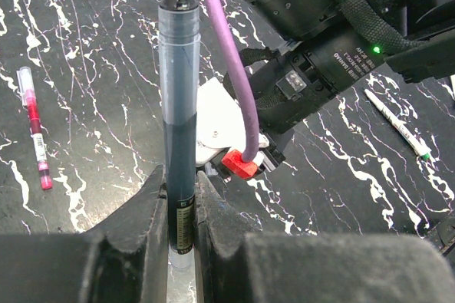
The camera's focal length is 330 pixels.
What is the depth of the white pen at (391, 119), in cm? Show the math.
Actual span ~ 12.5 cm
Edge pixels: (366, 94), (429, 157)
Apparent span = sqrt((429 - 366)**2 + (157 - 94)**2) = 89 px
Depth = focal length * actual span / apparent span = 330 * 12.5 / 89 = 46.3 cm
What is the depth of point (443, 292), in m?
0.030
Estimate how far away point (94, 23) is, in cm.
43.0
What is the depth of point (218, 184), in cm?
38.4
